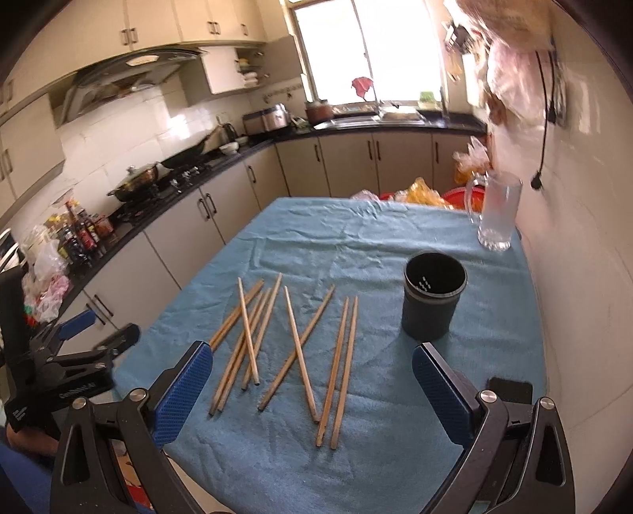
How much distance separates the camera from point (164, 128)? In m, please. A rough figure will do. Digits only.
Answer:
1.27
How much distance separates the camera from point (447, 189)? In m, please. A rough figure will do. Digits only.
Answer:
1.29
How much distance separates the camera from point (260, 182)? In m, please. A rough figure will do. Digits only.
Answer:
1.56
